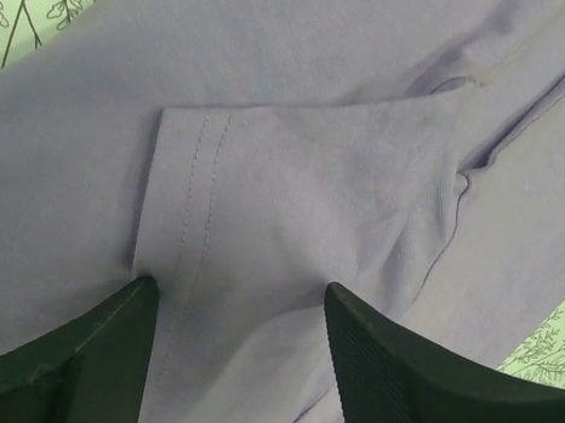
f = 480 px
Depth estimate for the point at 426,45, please. Answer: 6.6 in
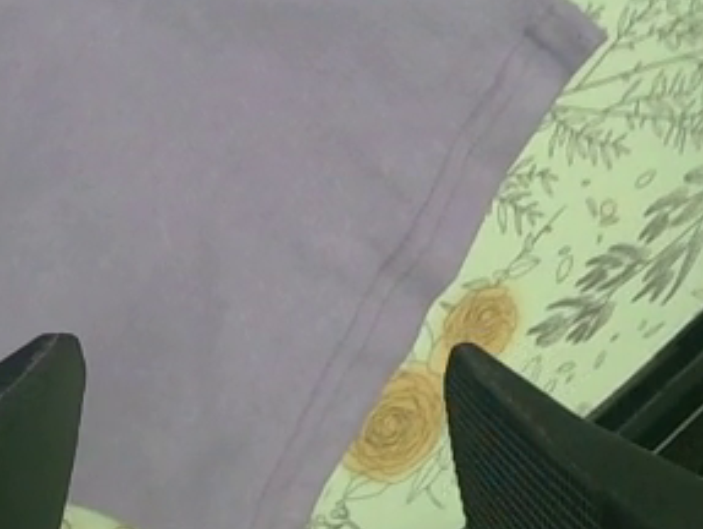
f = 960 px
Depth estimate for the point at 109,233, please. Answer: 9.6 in
